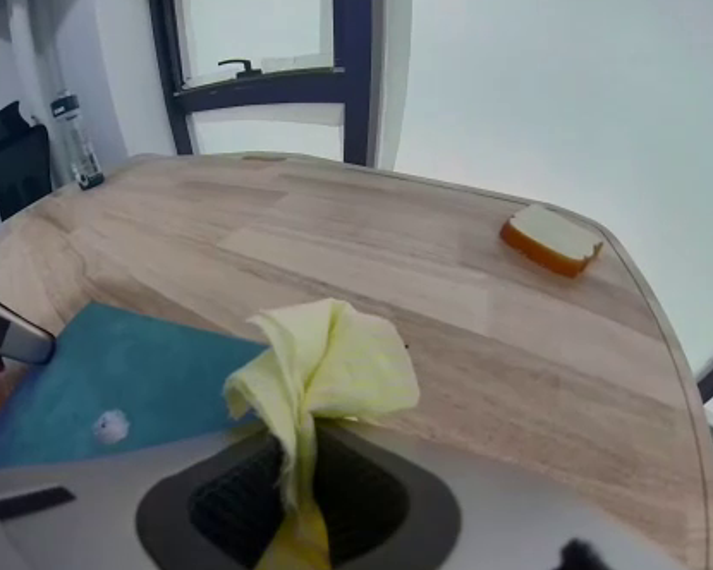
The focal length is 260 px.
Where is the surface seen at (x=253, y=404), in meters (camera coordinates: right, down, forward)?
(-0.036, 0.044, 0.083)

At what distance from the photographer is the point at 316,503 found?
92 millimetres

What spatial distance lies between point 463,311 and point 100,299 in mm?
307

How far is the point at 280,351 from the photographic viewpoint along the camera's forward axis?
3.82 inches

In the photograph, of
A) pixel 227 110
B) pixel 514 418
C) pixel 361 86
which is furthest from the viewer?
pixel 227 110

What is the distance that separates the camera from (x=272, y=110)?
0.806 meters

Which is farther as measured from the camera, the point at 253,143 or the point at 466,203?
the point at 253,143

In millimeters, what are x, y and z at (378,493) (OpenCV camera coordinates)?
(9, 62, 66)

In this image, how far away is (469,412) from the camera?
0.132m

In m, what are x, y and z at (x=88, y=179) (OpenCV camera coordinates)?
(-0.651, -0.276, 0.410)

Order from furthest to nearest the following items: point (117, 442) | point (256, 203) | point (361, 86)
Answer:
point (361, 86)
point (256, 203)
point (117, 442)

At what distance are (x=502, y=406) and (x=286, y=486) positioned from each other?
4.84 inches

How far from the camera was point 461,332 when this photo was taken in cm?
17.7

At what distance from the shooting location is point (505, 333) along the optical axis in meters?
0.179

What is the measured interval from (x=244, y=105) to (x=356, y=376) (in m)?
1.091

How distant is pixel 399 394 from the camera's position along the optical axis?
109mm

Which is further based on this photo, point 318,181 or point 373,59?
point 373,59

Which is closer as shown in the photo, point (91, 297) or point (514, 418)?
point (514, 418)

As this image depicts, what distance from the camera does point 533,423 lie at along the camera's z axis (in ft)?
0.420

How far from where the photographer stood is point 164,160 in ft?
1.859

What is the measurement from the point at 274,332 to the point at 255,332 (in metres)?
0.067

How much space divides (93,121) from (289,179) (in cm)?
126.6

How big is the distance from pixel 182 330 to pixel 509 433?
202 millimetres
